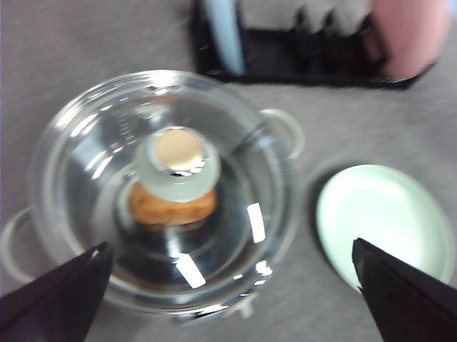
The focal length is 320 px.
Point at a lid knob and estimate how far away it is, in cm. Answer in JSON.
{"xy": [176, 164], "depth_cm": 25.4}
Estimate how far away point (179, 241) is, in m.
0.39
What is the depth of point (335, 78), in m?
0.57
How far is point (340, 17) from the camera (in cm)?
67.6
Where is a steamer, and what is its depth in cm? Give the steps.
Location: (78, 177)
Endpoints: (33, 159), (296, 225)
Size in pixels = √((296 − 33)² + (225 − 159)²) = 271 px
Physical size ≈ 24.8 cm
Distance = focal length × physical size ÷ size in pixels = 320 × 24.8 ÷ 271 = 29.3 cm
